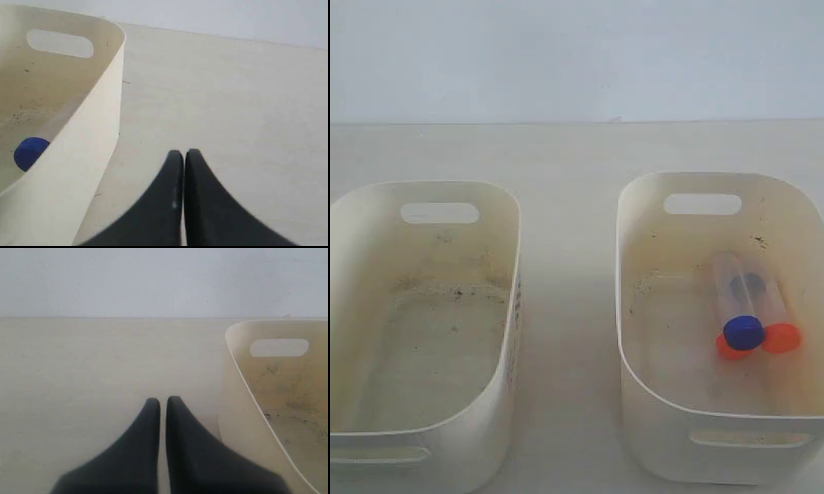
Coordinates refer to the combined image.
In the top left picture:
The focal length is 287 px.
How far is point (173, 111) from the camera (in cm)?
42.1
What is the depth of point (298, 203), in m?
0.313
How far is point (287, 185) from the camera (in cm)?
33.3
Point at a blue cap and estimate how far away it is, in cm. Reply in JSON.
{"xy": [31, 152], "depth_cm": 25.4}
